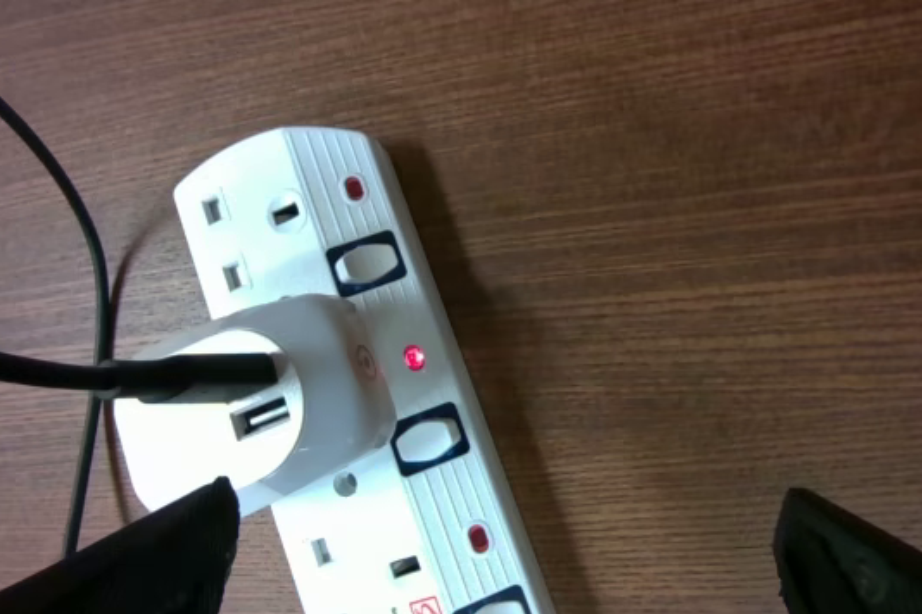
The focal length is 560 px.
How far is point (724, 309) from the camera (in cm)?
16.4
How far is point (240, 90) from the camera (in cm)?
20.2
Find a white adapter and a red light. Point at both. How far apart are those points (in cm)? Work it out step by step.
White adapter: pixel (273, 438), depth ≈ 12.7 cm
Red light: pixel (415, 354), depth ≈ 16.5 cm
Difference in the image plane ≈ 3.1 cm
Depth difference = 16.5 - 12.7 = 3.8 cm
Straight-line distance = √(difference in the image plane² + depth difference²) = √(3.1² + 3.8²) = 4.9 cm
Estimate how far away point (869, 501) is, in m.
0.15
